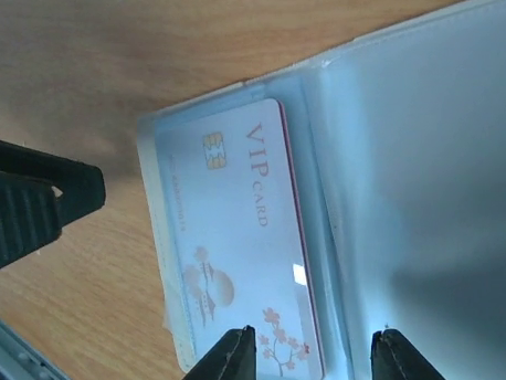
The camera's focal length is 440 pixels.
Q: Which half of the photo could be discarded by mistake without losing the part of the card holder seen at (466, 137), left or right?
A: left
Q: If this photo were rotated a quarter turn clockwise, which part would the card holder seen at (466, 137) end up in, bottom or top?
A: bottom
